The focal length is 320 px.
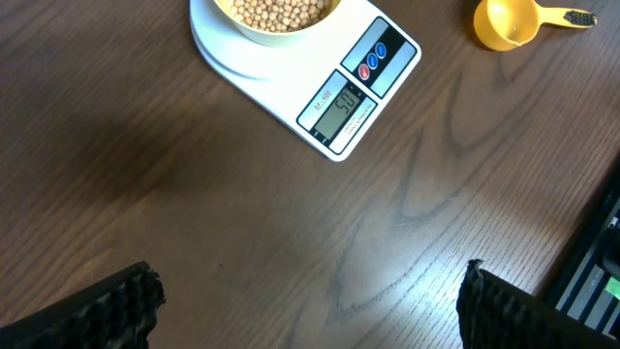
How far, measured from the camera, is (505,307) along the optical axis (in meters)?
0.08

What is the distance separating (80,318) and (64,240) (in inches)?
11.83

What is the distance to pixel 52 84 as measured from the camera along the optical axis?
0.31 m

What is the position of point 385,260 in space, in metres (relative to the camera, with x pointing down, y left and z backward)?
(0.086, -0.073, -0.318)

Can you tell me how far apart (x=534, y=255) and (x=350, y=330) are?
210 mm

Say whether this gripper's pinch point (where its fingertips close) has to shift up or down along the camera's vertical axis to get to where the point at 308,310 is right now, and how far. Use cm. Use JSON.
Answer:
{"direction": "down", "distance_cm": 9.9}

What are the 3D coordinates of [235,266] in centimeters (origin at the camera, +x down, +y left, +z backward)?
(8.9, 7.5, -30.7)

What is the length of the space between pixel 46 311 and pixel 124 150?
284 millimetres

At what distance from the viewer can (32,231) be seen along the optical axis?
29.6 cm

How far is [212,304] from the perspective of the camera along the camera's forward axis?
0.30m

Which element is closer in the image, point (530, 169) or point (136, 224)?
point (136, 224)

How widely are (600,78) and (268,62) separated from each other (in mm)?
373

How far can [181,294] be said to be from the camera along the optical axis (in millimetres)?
300

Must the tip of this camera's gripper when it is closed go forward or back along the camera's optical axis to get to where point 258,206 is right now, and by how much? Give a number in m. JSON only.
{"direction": "forward", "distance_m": 0.218}

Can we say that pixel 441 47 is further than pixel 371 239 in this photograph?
Yes

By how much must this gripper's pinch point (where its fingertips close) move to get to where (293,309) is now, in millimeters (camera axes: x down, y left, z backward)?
(98, 19, -211)

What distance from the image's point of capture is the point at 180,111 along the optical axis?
0.32m

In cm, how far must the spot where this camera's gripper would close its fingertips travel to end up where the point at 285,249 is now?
22.1

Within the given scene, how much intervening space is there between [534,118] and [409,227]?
0.19 m

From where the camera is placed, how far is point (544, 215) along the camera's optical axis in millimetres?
335

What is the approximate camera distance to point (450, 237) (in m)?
0.33

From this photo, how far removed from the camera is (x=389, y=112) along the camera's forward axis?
13.09 inches

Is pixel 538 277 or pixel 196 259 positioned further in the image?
pixel 538 277

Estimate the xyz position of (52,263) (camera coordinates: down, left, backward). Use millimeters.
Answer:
(83, 246, -295)

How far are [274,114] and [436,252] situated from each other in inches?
8.44
